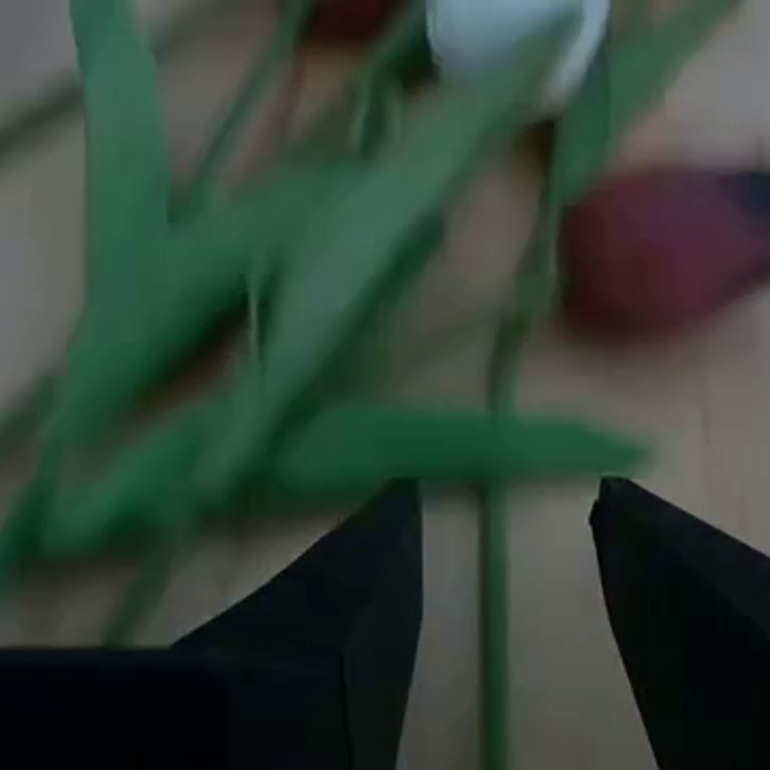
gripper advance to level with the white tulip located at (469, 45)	5.8 cm
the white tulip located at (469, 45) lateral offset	Left: 0.7 cm
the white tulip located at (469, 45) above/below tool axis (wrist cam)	Up: 7.1 cm
